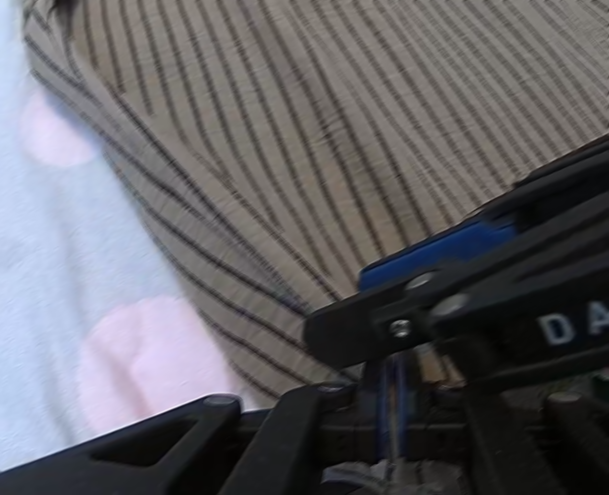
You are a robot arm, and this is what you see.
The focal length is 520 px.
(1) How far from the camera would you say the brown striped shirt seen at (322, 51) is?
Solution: I'd say 10.3 inches.
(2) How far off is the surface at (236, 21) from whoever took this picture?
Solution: The surface at (236, 21) sits about 10.9 inches away.
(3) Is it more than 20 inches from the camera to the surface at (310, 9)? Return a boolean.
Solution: false
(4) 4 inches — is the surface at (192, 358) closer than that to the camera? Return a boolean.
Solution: false
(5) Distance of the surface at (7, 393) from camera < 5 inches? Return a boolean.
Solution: false
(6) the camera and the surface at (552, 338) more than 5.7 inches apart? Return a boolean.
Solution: false
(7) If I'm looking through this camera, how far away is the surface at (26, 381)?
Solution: It's about 8.0 inches away.
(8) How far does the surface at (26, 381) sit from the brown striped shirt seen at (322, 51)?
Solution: I get 8.6 inches.
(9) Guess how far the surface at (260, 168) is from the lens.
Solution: Looks like 9.5 inches.
